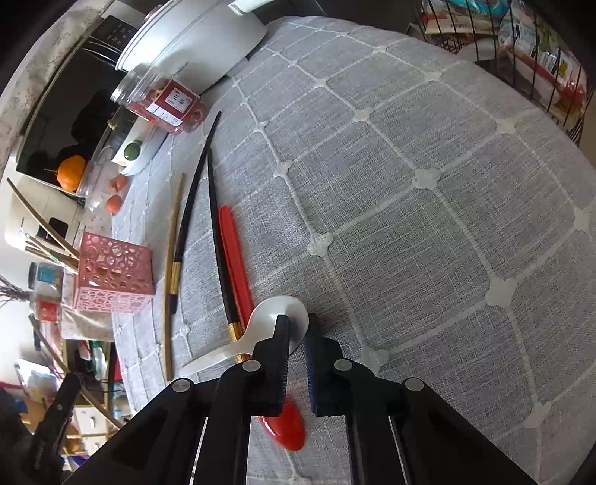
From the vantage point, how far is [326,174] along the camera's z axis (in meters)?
0.140

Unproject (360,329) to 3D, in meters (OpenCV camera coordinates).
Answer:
(0.031, 0.034, 0.110)

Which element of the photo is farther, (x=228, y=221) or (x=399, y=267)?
(x=228, y=221)

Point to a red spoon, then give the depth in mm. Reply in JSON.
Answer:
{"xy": [238, 269], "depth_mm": 159}

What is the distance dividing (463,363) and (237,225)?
17.2 cm

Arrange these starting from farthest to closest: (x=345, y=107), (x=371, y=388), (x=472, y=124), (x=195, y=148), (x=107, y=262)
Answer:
(x=195, y=148) > (x=107, y=262) > (x=345, y=107) > (x=472, y=124) > (x=371, y=388)

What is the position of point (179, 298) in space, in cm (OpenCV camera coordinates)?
(-11.5, 3.4, 19.7)

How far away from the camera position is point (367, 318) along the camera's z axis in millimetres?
109

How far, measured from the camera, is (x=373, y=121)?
5.06 inches

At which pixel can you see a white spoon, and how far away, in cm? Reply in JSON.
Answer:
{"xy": [261, 328], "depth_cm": 13.1}

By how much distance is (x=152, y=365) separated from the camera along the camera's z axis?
21.1cm

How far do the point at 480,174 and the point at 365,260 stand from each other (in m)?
0.083

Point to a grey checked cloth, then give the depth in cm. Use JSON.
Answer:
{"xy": [410, 187], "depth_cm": 10.9}

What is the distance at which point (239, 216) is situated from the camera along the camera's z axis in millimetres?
174

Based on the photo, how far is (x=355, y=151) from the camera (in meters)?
0.132

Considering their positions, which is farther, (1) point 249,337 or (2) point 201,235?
(2) point 201,235

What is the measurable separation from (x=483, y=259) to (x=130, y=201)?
1.678 feet

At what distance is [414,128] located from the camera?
0.113 metres

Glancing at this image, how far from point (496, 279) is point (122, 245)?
0.333 meters

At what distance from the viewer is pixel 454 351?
0.269 ft
